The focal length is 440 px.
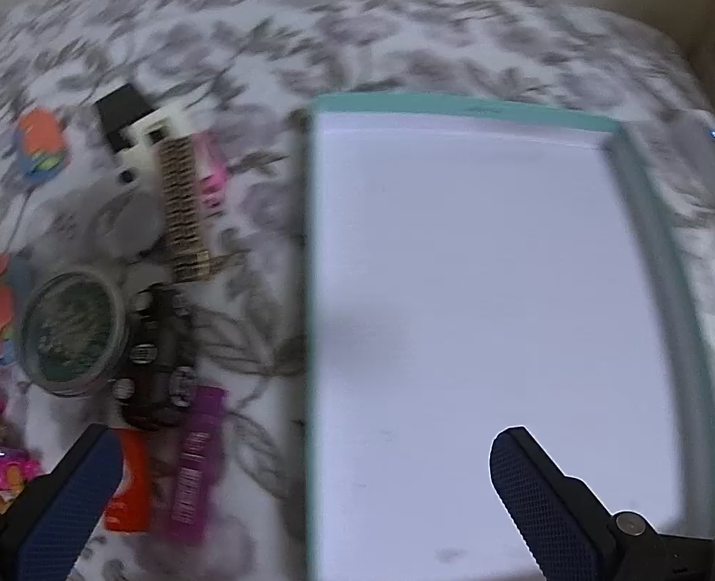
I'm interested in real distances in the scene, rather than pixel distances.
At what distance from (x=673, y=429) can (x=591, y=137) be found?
21.0 centimetres

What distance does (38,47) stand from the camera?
0.34 meters

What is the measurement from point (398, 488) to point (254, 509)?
6.9 cm

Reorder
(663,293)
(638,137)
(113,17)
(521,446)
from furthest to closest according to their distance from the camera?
(113,17), (638,137), (663,293), (521,446)

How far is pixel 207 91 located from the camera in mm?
298

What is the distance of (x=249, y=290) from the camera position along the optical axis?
234 millimetres

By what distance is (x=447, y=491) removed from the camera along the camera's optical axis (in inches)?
7.65

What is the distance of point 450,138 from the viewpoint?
28.4 centimetres

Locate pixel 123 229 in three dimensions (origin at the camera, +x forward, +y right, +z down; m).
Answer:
(0.236, -0.138, -0.037)

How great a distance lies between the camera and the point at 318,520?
186 millimetres

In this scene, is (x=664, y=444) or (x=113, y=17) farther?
(x=113, y=17)

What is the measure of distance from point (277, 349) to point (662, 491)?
0.24 m

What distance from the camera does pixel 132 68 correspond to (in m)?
0.31

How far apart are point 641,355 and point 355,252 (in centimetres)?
18.5

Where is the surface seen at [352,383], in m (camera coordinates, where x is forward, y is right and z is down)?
(0.214, -0.002, 0.046)

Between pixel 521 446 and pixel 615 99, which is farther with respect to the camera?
pixel 615 99

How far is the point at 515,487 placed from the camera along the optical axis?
0.09m

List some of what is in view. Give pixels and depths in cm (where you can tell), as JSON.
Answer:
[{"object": "teal tray", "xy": [311, 295]}, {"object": "purple stick", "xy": [195, 461], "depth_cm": 18.6}, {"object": "red bottle", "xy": [127, 486]}]
